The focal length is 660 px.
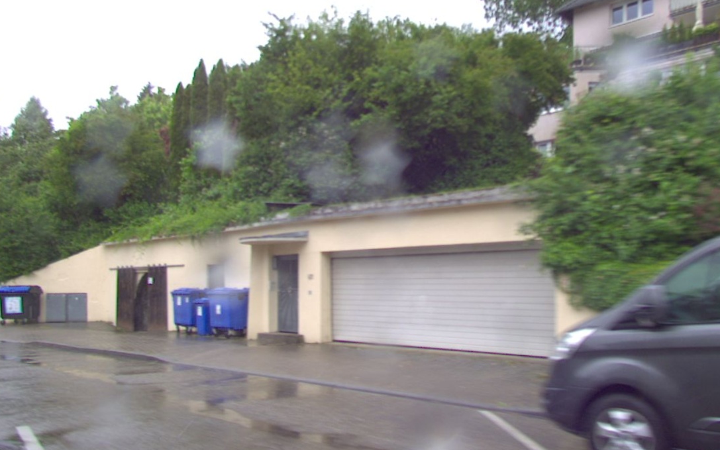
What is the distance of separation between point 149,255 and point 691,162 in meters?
18.4

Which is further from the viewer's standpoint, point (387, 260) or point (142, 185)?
point (142, 185)

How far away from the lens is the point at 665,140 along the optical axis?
33.4ft

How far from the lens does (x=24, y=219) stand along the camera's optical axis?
26849 mm

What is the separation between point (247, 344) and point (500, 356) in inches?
288

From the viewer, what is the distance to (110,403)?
25.6 meters

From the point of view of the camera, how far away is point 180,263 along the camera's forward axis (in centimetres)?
2162

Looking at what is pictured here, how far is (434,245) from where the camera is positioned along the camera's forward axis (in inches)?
534

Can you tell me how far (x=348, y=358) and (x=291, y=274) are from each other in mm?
3900

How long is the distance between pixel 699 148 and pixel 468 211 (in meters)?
4.38

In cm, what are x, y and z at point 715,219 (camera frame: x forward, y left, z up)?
(901, -495, 8)

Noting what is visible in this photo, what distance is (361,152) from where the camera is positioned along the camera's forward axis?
2024 centimetres

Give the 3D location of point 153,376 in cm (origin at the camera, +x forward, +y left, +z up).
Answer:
(1370, 427, -307)

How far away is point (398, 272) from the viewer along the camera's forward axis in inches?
581

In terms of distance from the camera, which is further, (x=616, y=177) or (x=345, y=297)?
(x=345, y=297)

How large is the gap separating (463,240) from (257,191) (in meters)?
9.24

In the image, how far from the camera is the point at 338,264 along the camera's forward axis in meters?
16.1

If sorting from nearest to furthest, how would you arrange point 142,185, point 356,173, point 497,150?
point 356,173
point 497,150
point 142,185

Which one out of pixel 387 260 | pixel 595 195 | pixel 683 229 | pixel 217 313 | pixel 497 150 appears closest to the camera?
pixel 683 229

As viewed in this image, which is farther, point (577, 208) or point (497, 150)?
point (497, 150)

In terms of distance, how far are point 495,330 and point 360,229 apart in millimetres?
3995

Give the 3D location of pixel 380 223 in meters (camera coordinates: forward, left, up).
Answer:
(14.41, -0.46, 0.03)

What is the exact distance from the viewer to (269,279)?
17.4 metres
